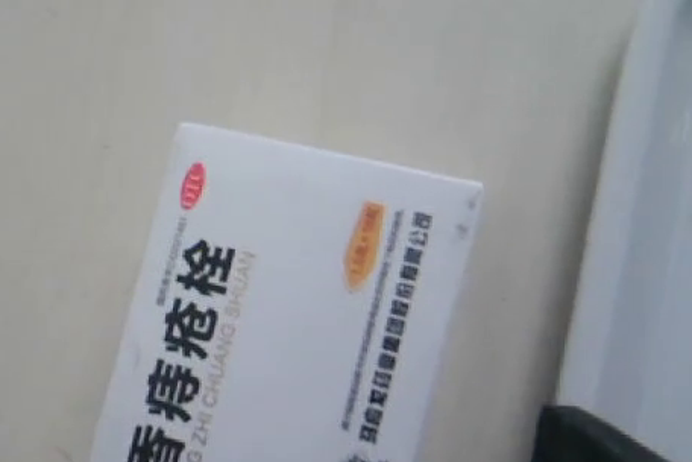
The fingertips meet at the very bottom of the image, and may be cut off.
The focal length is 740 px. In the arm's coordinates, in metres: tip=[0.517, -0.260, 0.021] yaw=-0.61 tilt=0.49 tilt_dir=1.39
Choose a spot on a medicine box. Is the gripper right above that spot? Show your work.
Medicine box: pixel (270, 427)
Going straight down, the gripper lands at: (259, 444)
Offset right in the image: about 0.001 m
Offset up in the image: about 0.003 m
Image right, in the arm's axes = (cos(yaw), sin(yaw)) = (cos(-0.61), sin(-0.61)) = (0.820, -0.573)
Image up, in the arm's axes = (-sin(yaw), cos(yaw)) = (0.573, 0.820)
Move = offset right * image right + offset up * image up = 0.001 * (0.820, -0.573) + 0.003 * (0.573, 0.820) = (0.003, 0.002) m
Target = tip + move = (0.517, -0.260) + (0.003, 0.002) = (0.520, -0.258) m
Length of the move = sqrt(0.003^2 + 0.002^2) = 0.004 m
Lined up (within 0.02 m)? 0.004 < 0.02, so yes
